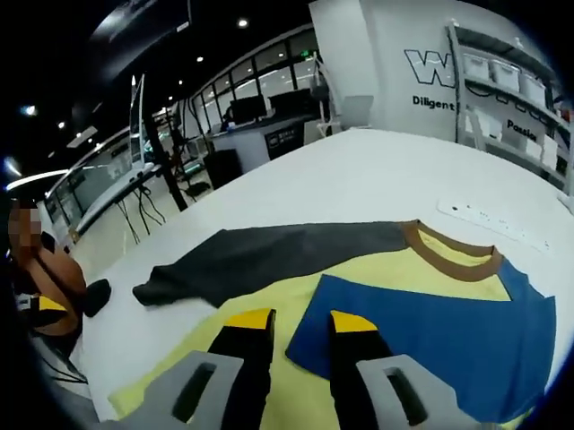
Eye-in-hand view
The spot at pixel (333, 242) to the spot at pixel (395, 209), how far in cm?
11.7
Estimate depth: the spot at pixel (395, 209). Answer in cm.
25.0
30 cm: is the spot at pixel (333, 242) farther than that from the camera?
no
Answer this for the image: the spot at pixel (399, 210) closer to the camera than the spot at pixel (298, 376)?
no
How far does the camera sit from the spot at pixel (153, 316) in cm?
16.0
Could you work out the distance between the spot at pixel (153, 316) and the spot at pixel (399, 210) in cm?
35.9
Compared with the spot at pixel (456, 220), is the spot at pixel (275, 118) farther from the camera?
yes
